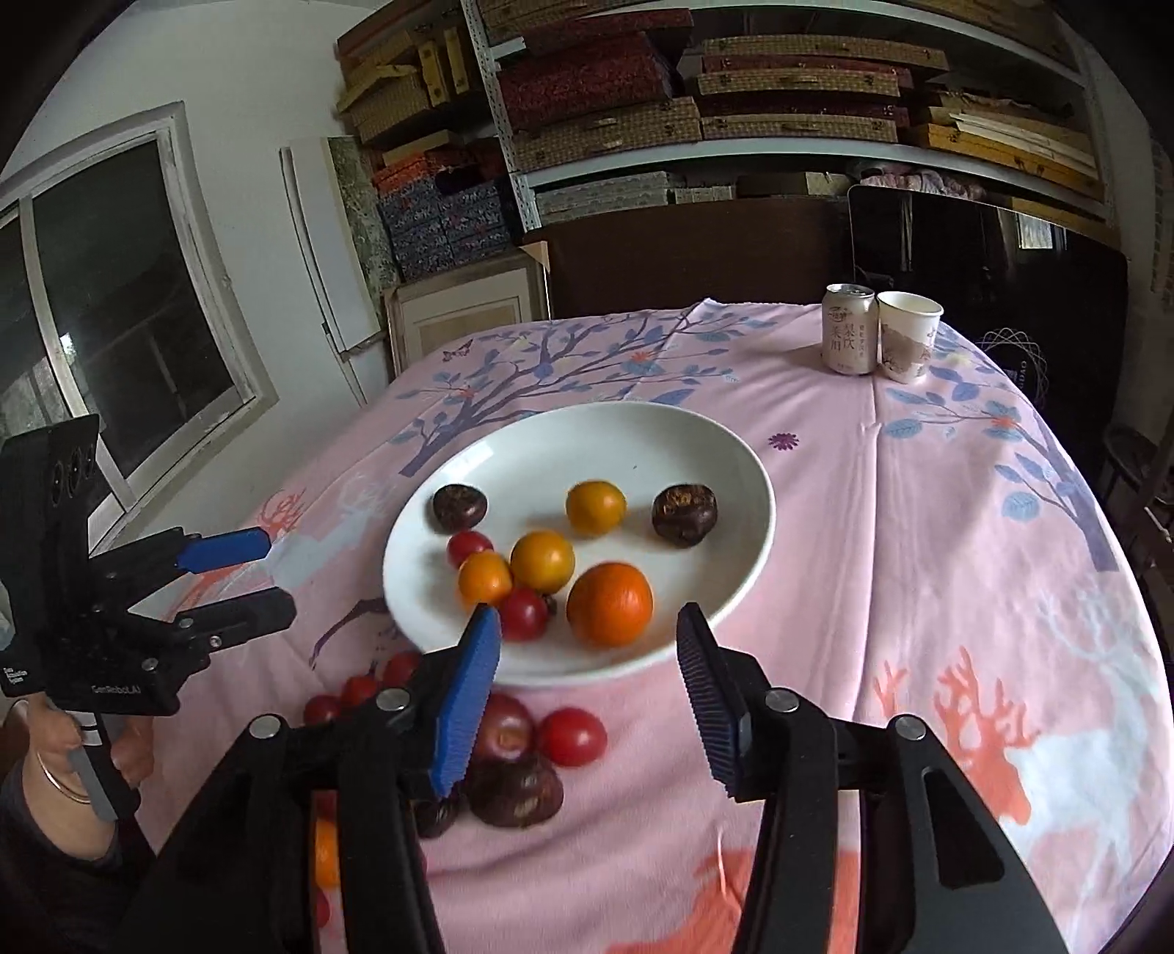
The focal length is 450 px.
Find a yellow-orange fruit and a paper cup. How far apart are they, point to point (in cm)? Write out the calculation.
Yellow-orange fruit: at (595, 507), depth ≈ 28.9 cm
Paper cup: at (908, 335), depth ≈ 34.3 cm
Offset in the image plane ≈ 35.2 cm
Depth offset = 34.3 - 28.9 = 5.4 cm
Total distance = √(offset in the image plane² + depth offset²) = √(35.2² + 5.4²) = 35.6 cm
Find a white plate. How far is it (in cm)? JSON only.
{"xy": [661, 441], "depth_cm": 35.0}
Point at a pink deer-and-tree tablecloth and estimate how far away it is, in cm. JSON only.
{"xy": [954, 551], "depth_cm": 21.4}
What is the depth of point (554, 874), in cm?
14.3
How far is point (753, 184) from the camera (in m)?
1.000
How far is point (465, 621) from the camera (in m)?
0.258
